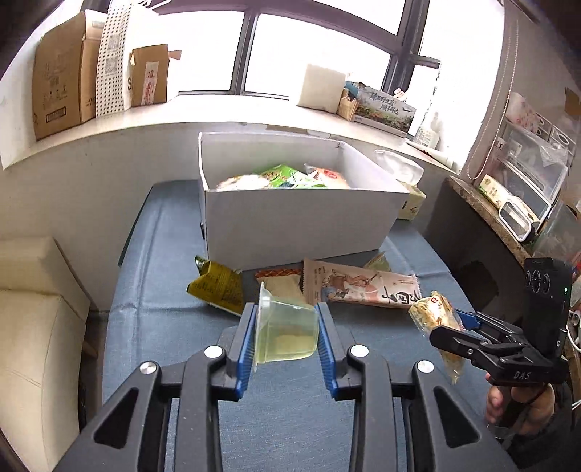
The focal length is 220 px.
The range from the camera to the surface at 386,201 is 287 mm.
Of the surface at 228,235 and the surface at 119,391, the lower depth value goes to the surface at 119,391.
From where the picture was taken, the surface at 227,216 is about 216 mm away.
The distance from the camera to the surface at 202,381 is 62 mm.
Of the surface at 280,332 and the surface at 210,422, the one nearer the lens is the surface at 210,422.
